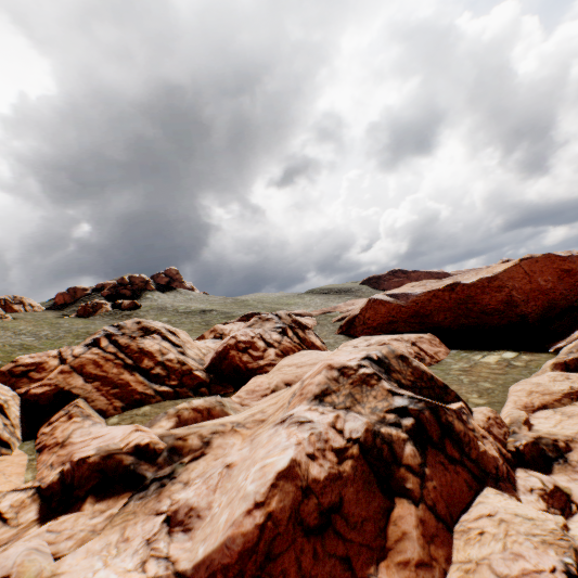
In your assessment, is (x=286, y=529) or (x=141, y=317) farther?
(x=141, y=317)

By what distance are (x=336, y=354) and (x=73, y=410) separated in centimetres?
1987

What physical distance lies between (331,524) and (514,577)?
15.9ft

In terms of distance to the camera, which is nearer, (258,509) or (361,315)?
(258,509)

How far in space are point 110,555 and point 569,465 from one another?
19.5 meters

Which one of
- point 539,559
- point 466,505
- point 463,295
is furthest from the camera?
point 463,295

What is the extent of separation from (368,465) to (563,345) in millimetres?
32544

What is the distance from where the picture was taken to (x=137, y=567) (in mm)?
10920

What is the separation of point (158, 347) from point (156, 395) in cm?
523

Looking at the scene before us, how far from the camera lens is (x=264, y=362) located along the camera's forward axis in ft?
111

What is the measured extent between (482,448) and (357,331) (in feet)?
115

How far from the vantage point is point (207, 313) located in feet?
234

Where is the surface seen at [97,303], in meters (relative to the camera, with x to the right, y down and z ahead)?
(-39.97, 3.33, 74.32)

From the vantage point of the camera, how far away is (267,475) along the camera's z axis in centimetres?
1027

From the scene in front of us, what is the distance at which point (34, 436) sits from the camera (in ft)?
82.0

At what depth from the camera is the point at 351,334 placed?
50133mm

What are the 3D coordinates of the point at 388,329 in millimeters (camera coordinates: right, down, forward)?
(14176, 5874, 48223)

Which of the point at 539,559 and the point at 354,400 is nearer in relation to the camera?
the point at 539,559

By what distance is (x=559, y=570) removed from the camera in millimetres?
8094

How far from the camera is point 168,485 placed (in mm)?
15315

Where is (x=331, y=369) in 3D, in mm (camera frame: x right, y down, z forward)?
(2098, 4005, 16732)

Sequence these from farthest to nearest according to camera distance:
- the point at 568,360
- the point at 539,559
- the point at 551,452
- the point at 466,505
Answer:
the point at 568,360 → the point at 551,452 → the point at 466,505 → the point at 539,559

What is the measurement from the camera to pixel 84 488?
53.0ft
